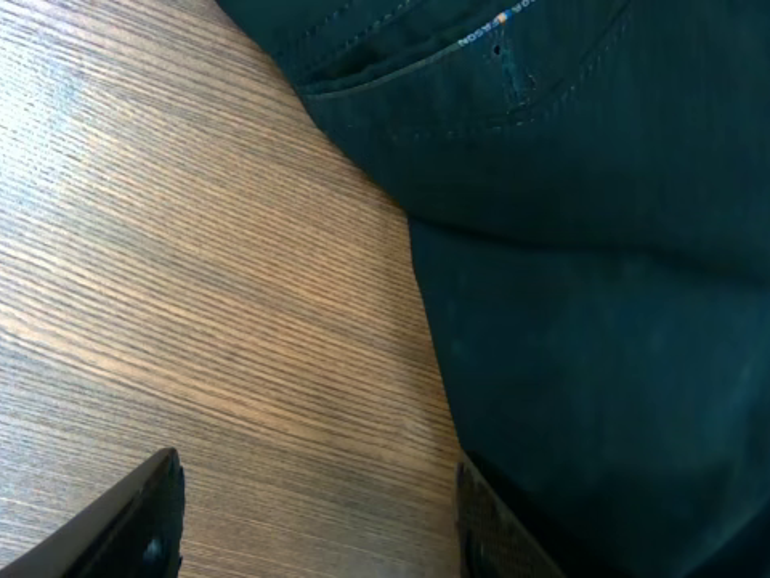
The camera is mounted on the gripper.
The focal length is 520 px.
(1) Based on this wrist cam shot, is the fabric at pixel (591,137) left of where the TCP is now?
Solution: No
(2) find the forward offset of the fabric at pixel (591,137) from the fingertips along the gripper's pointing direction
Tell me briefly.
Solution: 8 cm.
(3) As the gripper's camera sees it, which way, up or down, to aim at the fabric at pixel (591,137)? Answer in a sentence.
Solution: It has to go up to point at the fabric at pixel (591,137).
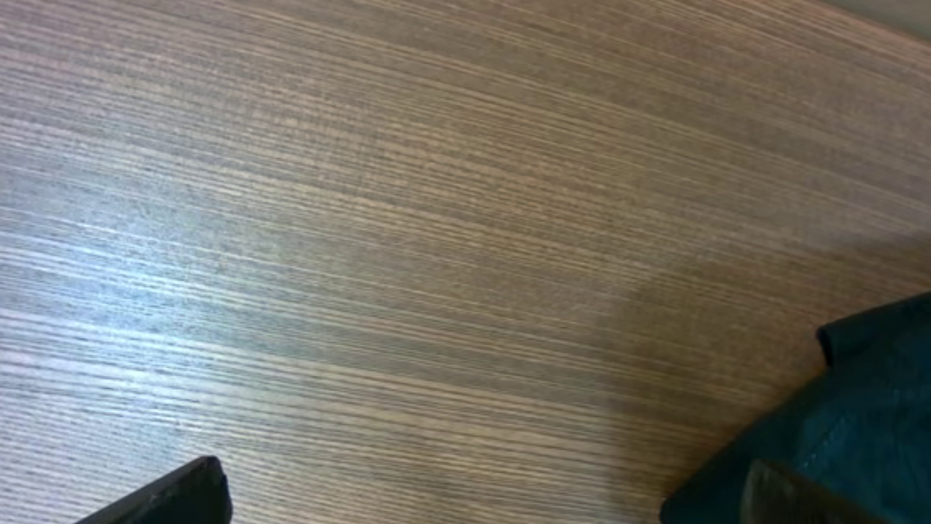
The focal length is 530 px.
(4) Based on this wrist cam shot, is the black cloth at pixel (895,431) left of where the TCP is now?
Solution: No
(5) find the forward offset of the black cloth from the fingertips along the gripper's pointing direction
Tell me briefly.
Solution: 10 cm.
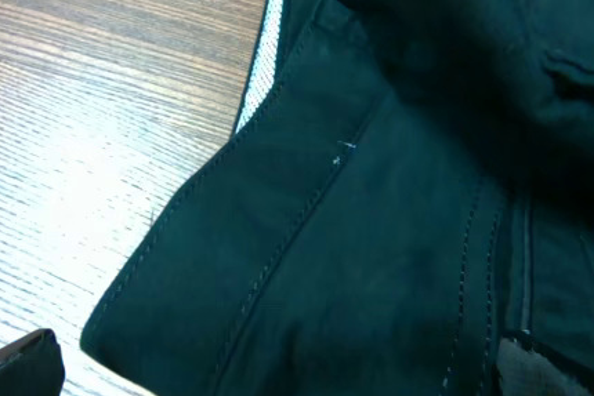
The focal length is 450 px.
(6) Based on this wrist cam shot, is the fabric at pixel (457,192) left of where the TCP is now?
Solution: No
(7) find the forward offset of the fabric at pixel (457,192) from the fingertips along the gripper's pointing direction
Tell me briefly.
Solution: 8 cm.
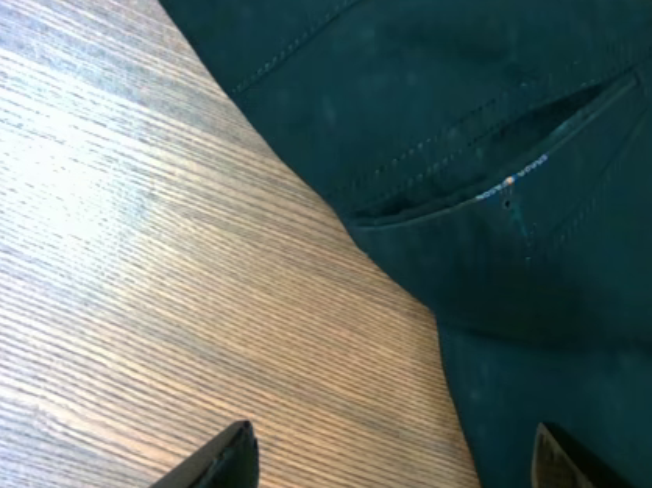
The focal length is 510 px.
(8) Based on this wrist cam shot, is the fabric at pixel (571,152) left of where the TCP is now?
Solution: No
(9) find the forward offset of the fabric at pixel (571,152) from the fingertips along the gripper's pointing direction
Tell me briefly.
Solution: 9 cm.
